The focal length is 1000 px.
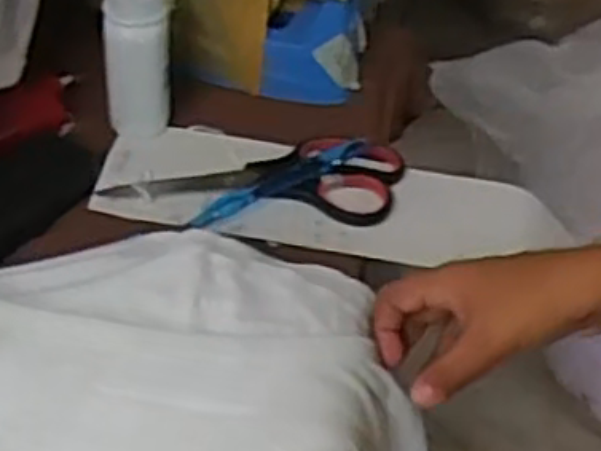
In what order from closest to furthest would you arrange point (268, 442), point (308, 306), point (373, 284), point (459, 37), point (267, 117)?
1. point (268, 442)
2. point (308, 306)
3. point (373, 284)
4. point (267, 117)
5. point (459, 37)

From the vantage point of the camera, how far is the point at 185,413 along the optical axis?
48.4 centimetres

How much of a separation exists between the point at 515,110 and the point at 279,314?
700mm

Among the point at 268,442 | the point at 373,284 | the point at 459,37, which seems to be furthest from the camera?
the point at 459,37

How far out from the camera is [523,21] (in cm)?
202.6

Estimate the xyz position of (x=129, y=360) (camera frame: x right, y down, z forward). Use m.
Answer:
(-0.084, 0.066, 0.491)

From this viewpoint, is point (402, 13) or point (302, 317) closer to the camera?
point (302, 317)

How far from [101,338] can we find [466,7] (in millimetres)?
1792

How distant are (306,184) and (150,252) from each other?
0.126 metres

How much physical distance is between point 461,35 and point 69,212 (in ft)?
5.252

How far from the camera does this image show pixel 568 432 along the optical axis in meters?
1.466

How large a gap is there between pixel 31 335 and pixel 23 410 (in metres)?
0.036

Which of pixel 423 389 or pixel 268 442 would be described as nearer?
pixel 268 442

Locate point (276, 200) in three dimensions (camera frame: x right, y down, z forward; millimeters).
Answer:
(-14, -15, 602)

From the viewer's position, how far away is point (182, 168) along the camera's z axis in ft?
2.035

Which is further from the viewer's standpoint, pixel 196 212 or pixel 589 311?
pixel 196 212

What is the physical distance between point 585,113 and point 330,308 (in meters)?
0.675

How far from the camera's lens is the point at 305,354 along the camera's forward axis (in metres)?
0.510

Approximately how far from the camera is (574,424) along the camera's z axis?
1.470 meters

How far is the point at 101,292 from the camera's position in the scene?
509mm

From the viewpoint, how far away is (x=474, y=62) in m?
1.202

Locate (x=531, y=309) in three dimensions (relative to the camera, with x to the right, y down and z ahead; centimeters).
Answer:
(11.6, 4.2, 50.0)

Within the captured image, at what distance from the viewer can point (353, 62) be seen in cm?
66.6
